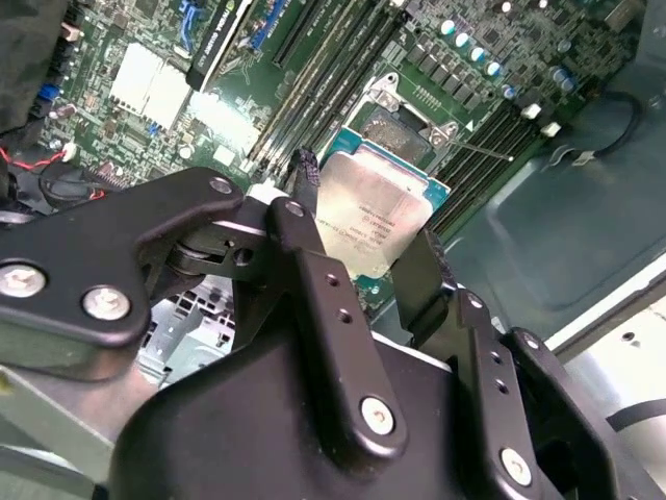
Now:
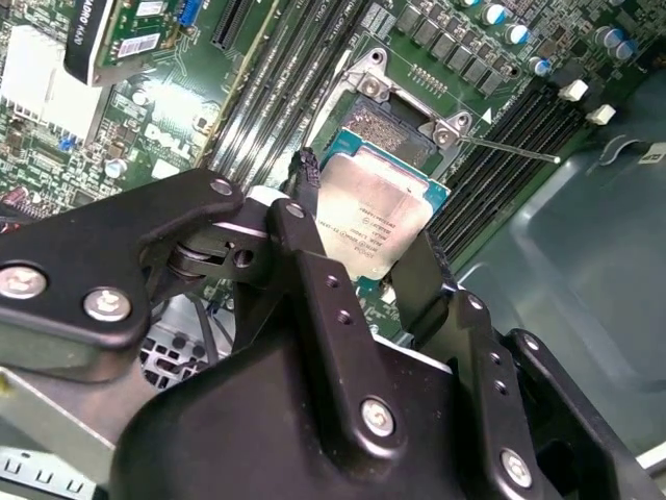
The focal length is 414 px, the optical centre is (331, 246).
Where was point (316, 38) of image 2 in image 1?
[349, 63]
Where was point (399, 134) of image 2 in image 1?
[404, 136]
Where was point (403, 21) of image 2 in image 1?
[412, 54]
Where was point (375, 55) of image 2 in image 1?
[390, 77]
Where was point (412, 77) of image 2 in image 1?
[416, 95]
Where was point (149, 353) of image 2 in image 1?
[192, 303]
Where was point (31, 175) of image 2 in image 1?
[118, 153]
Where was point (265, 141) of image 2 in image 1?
[304, 136]
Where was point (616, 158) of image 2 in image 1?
[560, 161]
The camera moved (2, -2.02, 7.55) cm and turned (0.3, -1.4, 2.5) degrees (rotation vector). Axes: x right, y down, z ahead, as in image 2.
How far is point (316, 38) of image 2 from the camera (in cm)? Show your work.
In image 1: (349, 63)
Lens distortion: small
With the camera's turn undone = (349, 63) rotated by (-0.3, 1.4, -2.5) degrees = (351, 65)
Parallax in x = 351 - 316 = 35 px
Pixels from centre = 351 - 331 = 20 px
Depth = (focal length · move right - pixels from centre · move ahead) / parallax = (414 · 2 - 20 · 7.55) / 35 = (828 - 151) / 35 = 677 / 35 = 19.3 cm
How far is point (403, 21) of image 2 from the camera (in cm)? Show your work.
In image 1: (412, 54)
Lens distortion: small
With the camera's turn undone = (412, 54) rotated by (-0.3, 1.4, -2.5) degrees = (414, 52)
Parallax in y = 52 - 21 = 31 px
Pixels from centre = 52 - 246 = -194 px
Depth = (focal length · move down - pixels from centre · move ahead) / parallax = (414 · (-2.02) - (-194) · 7.55) / 31 = (-836.28 - (-1464.7)) / 31 = 628.42 / 31 = 20.3 cm
